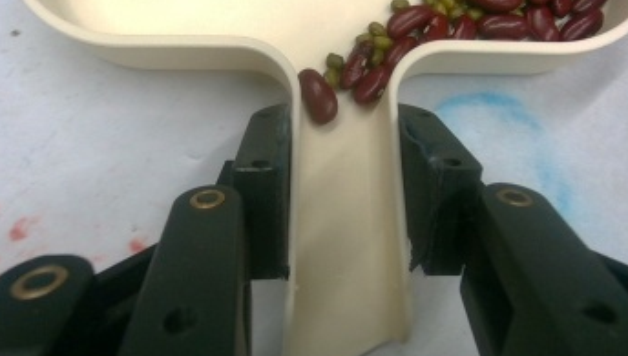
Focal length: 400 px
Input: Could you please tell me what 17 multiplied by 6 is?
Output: 17 multiplied by 6 is 102.
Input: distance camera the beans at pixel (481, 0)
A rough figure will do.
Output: about 10 cm
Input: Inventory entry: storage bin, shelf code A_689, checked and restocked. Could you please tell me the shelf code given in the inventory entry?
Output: A_689
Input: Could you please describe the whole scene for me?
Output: A black two-fingered gripper holds the narrow channel of a cream-coloured tray or scoop. Dark red kidney beans and small green beans are gathered on the right side of its wider part, with a few at the mouth of the channel. The white surface underneath has blue and red marks on it.
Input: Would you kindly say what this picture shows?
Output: It shows a robot gripper holding a cream scoop-like tray with red and green beans in it.
